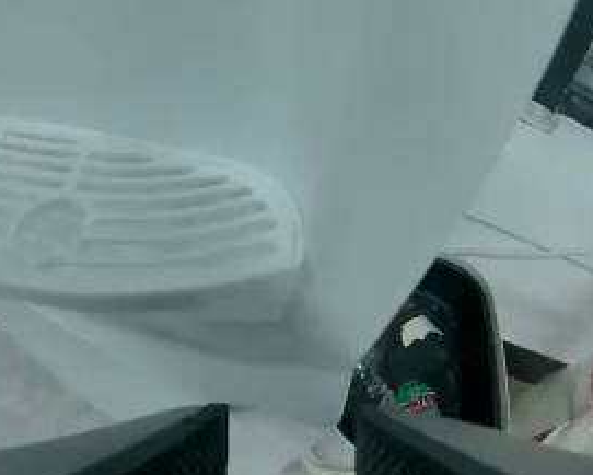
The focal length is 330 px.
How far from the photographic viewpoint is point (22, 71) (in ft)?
0.302

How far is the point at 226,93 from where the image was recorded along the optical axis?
0.269ft

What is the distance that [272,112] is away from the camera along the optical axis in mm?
83

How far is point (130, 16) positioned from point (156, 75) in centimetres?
1.9

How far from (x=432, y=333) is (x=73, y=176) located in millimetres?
420

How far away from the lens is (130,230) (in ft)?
0.253

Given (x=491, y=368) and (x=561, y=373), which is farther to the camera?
(x=561, y=373)

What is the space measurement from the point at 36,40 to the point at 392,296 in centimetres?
14.2

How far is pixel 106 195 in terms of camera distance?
3.49 inches

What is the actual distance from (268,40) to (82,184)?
7.3 cm

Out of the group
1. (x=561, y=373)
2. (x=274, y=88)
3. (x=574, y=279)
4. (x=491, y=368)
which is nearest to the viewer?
(x=274, y=88)

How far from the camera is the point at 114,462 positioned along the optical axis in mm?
61

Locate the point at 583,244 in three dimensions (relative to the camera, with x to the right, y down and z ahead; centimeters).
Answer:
(36.7, 0.7, 34.8)

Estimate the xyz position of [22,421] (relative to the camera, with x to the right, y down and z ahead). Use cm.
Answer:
(-40.2, 27.2, 36.1)

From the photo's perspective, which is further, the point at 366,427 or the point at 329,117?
the point at 366,427

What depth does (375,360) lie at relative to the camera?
0.364m

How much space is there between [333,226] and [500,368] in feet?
1.112

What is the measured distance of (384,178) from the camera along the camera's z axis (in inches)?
2.41

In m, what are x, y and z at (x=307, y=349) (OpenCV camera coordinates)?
(0.003, 0.034, 0.097)

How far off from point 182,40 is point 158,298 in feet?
0.237

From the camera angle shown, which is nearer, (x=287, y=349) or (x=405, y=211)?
(x=405, y=211)

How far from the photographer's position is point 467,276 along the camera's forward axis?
1.342 feet

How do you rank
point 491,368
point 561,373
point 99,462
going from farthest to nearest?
point 561,373 → point 491,368 → point 99,462
